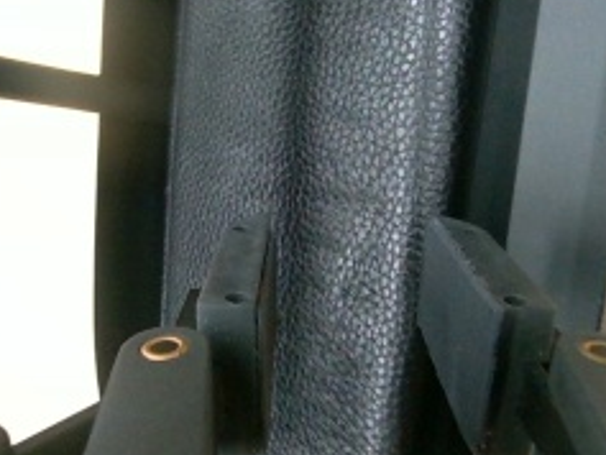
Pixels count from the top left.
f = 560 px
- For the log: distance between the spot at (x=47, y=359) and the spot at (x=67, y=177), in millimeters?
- The distance is about 98 mm.
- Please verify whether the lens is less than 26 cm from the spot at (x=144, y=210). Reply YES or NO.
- YES.
